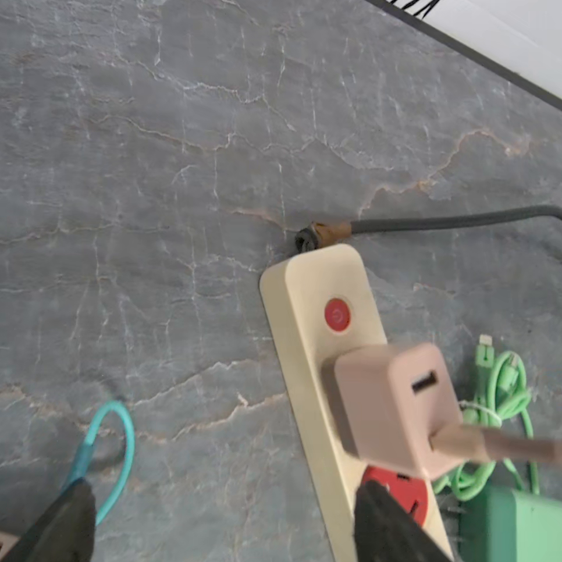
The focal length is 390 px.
How far in the gripper's pointing direction does the beige power strip near [325, 321] lie beyond the fingertips (cm)? Digits only. 9.2
What's the left-right separation from the fingertips to the beige power strip near [325, 321] (cm)? right by 4.7
